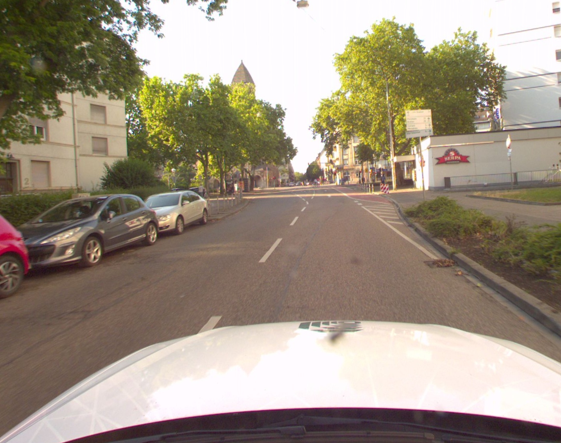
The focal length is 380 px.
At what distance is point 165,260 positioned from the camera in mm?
8591

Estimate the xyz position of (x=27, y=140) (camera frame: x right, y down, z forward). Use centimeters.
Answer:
(-861, -285, 1402)

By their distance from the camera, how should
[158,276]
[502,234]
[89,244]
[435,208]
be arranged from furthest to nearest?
[435,208] > [89,244] > [502,234] > [158,276]

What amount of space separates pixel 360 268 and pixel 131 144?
60.8 metres

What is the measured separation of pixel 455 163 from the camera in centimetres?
2853

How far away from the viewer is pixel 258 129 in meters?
65.5

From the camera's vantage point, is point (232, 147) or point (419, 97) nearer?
point (419, 97)

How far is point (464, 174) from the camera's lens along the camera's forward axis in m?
28.5

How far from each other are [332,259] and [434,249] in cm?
228

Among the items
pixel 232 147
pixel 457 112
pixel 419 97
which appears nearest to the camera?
pixel 457 112

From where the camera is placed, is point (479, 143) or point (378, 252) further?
point (479, 143)

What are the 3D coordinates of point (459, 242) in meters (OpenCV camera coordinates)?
(3.87, 0.45, 7.84)

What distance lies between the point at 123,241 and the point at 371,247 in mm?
5981

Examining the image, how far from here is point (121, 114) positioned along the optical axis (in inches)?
1545

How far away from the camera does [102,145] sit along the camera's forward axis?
124ft

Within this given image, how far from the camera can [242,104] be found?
6726cm

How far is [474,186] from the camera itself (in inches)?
1120

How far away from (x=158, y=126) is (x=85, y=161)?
43.3ft

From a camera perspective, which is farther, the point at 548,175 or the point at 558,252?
the point at 548,175

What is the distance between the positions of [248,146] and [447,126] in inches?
1297

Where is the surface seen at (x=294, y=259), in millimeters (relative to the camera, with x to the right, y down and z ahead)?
(333, 718, 7691)

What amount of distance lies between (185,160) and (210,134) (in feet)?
24.5

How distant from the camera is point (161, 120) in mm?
46785
